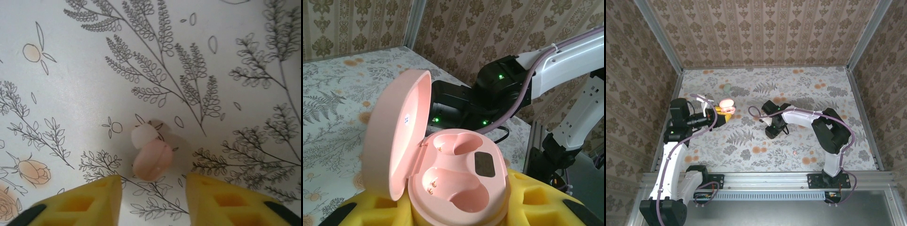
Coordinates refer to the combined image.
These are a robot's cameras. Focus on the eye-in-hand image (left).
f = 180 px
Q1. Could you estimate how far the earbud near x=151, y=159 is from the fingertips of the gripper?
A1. about 15 millimeters

